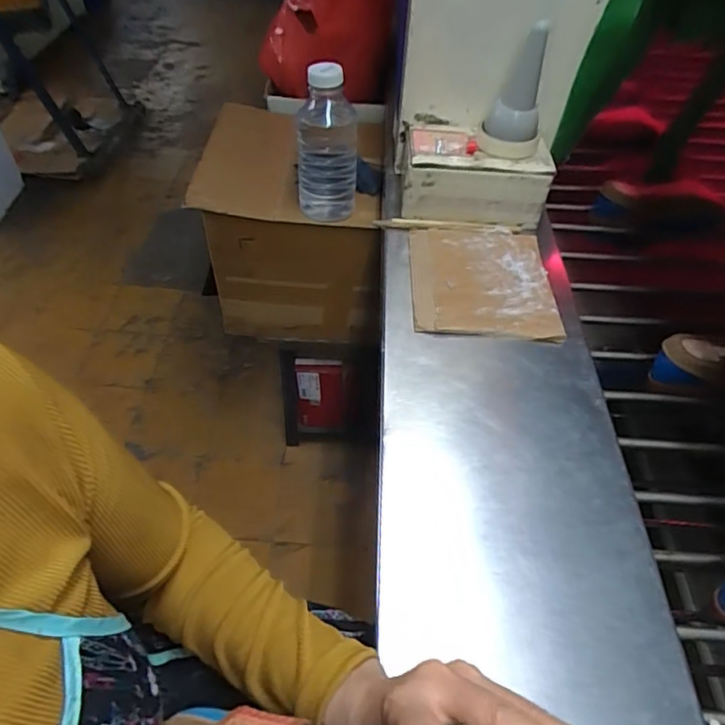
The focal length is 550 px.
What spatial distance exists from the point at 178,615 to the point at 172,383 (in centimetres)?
130.2

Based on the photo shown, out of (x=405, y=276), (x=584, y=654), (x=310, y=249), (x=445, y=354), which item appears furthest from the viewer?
(x=310, y=249)

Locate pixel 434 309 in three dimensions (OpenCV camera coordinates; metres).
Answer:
(0.085, -0.063, 0.648)

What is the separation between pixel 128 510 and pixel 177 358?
1.43 m

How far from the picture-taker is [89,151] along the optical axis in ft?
7.78

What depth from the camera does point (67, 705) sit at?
0.730ft

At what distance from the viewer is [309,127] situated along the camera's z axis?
2.665ft

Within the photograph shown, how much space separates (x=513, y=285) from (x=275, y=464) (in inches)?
35.59

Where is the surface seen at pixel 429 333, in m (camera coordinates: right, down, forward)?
(0.077, -0.034, 0.635)

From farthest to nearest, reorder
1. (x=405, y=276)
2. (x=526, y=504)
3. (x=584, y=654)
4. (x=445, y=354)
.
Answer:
1. (x=405, y=276)
2. (x=445, y=354)
3. (x=526, y=504)
4. (x=584, y=654)

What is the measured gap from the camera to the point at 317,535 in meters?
1.28

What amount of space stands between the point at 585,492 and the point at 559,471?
28 millimetres

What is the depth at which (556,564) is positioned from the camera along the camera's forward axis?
457 mm

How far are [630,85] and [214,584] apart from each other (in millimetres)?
1162

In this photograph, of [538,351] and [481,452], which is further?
[538,351]

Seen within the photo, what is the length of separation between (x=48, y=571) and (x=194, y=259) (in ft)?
6.24

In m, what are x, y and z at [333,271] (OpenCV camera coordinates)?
(-0.052, -0.163, 0.984)

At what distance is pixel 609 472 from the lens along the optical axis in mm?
523

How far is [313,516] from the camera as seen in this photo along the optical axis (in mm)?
1313

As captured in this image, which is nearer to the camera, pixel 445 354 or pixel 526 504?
pixel 526 504

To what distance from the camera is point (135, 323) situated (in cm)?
173.4

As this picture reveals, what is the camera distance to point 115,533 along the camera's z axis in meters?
0.29

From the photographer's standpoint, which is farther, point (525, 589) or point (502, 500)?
point (502, 500)
